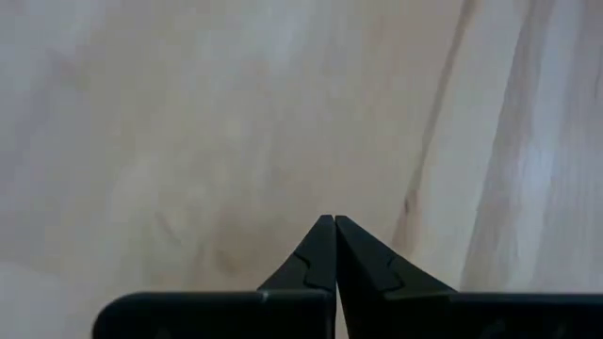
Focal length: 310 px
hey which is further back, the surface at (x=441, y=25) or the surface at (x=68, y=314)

the surface at (x=441, y=25)

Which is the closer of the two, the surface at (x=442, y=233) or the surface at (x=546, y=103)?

the surface at (x=442, y=233)

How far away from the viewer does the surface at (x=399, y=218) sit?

18.7 cm

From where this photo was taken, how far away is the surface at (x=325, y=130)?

18.7 cm

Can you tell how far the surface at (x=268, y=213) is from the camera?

16.8 cm

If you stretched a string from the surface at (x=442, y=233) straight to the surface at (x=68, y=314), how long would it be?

20.3 cm

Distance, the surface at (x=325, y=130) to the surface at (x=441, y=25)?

13.2 cm

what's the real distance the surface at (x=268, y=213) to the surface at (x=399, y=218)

8.1 cm

